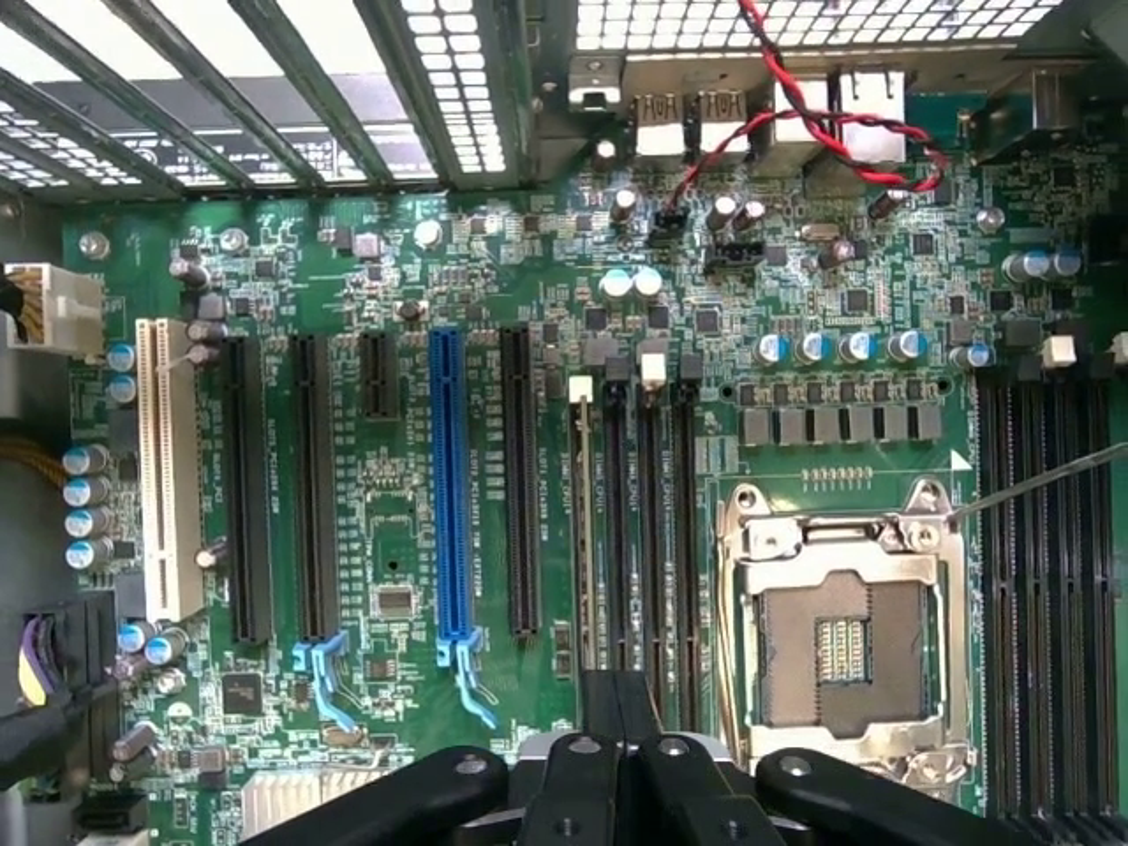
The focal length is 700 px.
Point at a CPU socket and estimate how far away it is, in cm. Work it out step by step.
Position in the image: (846, 637)
Opposite edges: (722, 646), (965, 637)
Span in the image = √((965 - 722)² + (646 - 637)²) = 243 px
True span ≈ 7.5 cm
Depth = focal length × true span / span in the image = 700 × 7.5 / 243 = 21.6 cm
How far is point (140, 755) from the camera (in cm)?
20.5
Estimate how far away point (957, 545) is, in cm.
21.0
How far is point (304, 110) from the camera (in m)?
0.208
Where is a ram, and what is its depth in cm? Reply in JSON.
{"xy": [582, 531], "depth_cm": 20.9}
